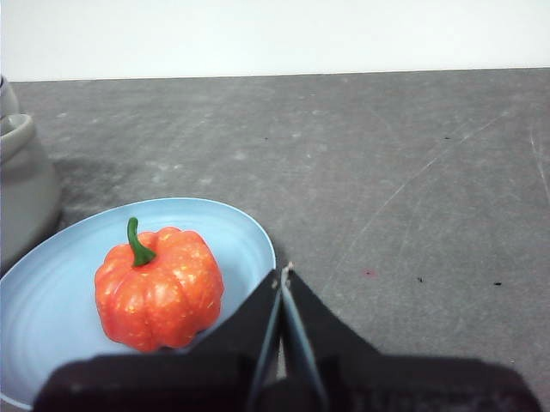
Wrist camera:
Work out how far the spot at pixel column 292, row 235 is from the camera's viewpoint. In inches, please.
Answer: Its depth is about 13.3 in.
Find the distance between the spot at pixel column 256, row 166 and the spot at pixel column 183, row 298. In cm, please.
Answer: Roughly 24.3 cm.
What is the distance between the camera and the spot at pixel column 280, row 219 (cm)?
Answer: Close to 35.9 cm.
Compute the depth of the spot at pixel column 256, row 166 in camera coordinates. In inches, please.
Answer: Depth: 17.5 in.
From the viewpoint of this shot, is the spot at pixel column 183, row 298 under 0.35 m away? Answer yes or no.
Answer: yes
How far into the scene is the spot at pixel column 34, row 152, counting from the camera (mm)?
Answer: Its depth is about 310 mm.
